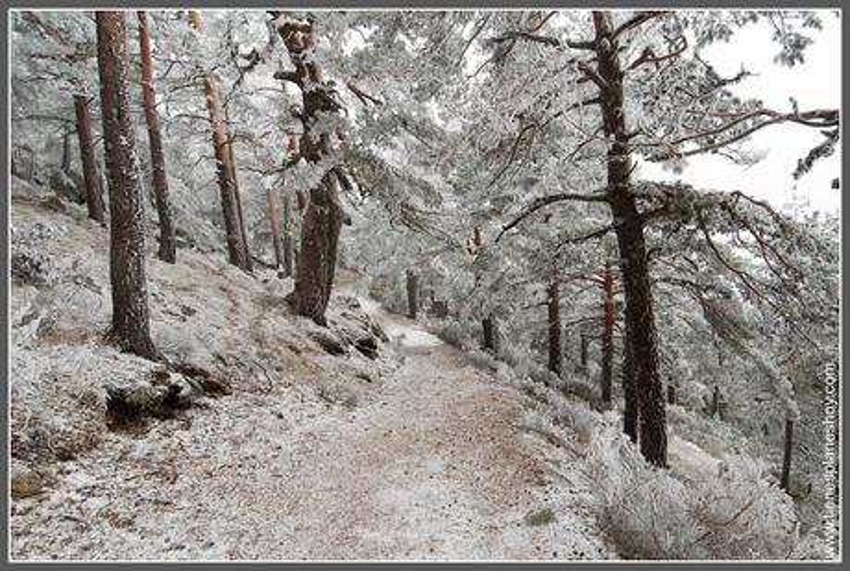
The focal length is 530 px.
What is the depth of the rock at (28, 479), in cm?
450.4
